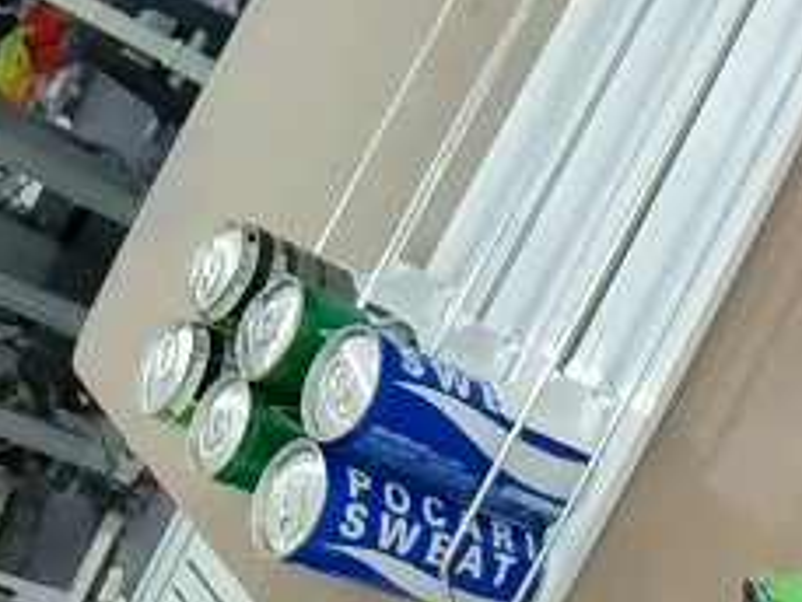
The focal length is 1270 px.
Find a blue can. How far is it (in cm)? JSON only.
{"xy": [334, 516], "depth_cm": 51.1}
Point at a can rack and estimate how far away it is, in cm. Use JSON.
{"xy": [621, 180], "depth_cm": 65.2}
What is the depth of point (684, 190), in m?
0.614
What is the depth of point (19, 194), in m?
3.067
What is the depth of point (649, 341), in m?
0.594
